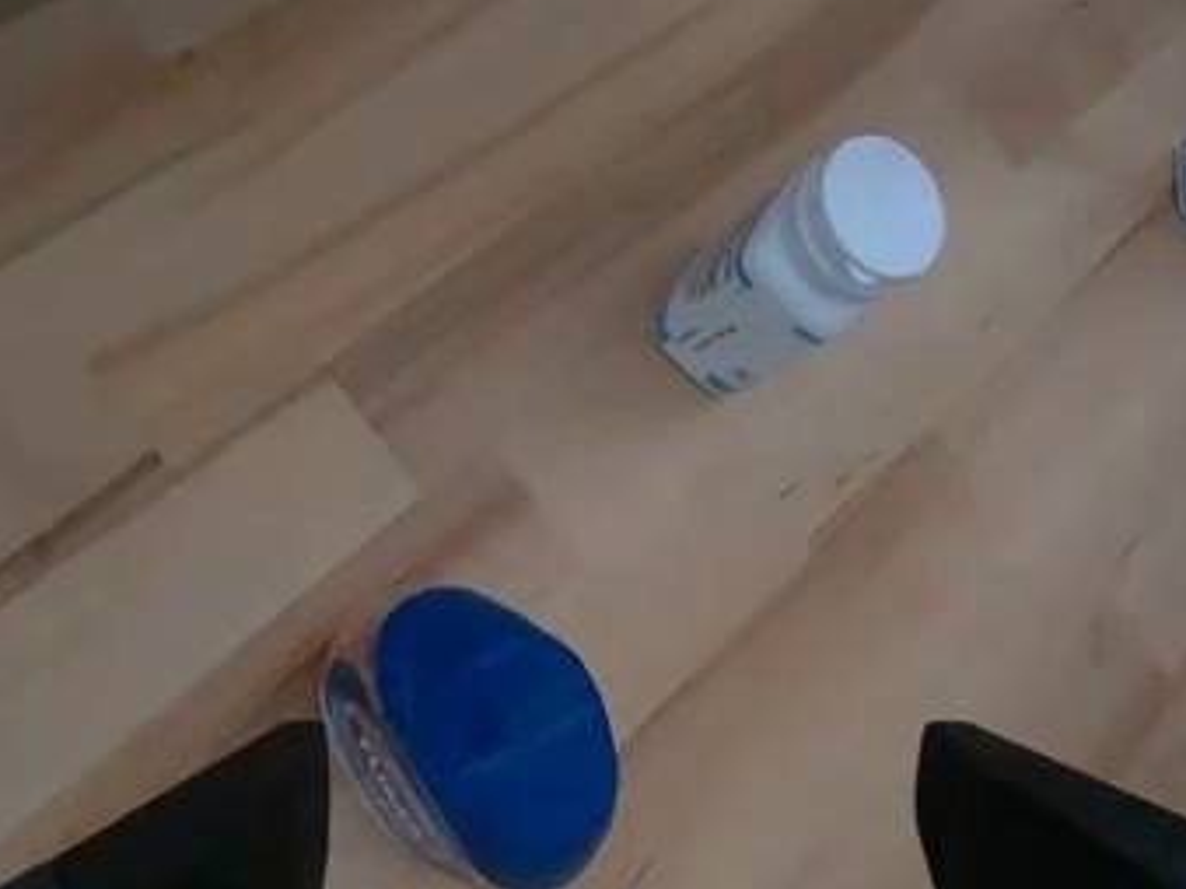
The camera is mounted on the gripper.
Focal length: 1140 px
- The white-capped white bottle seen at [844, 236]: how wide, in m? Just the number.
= 0.040
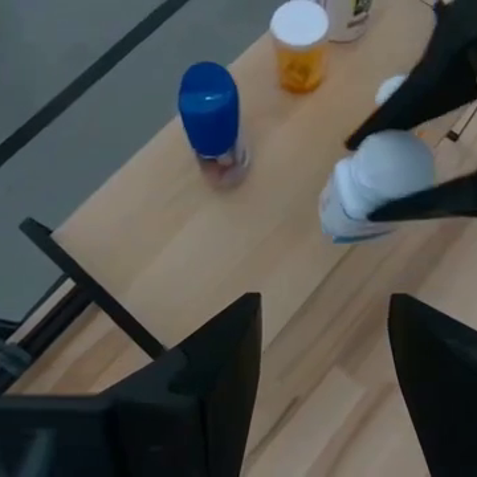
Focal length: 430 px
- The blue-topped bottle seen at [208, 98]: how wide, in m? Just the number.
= 0.037
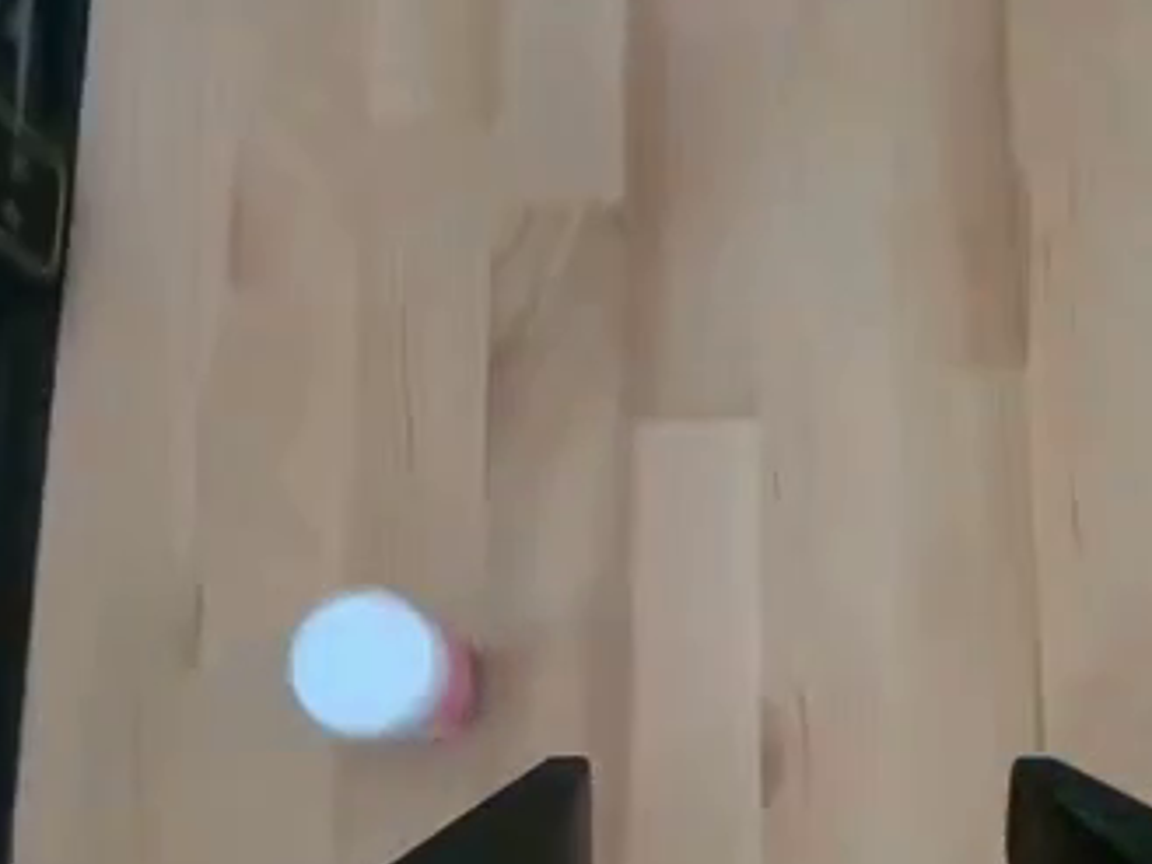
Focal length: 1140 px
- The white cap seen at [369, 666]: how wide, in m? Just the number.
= 0.040
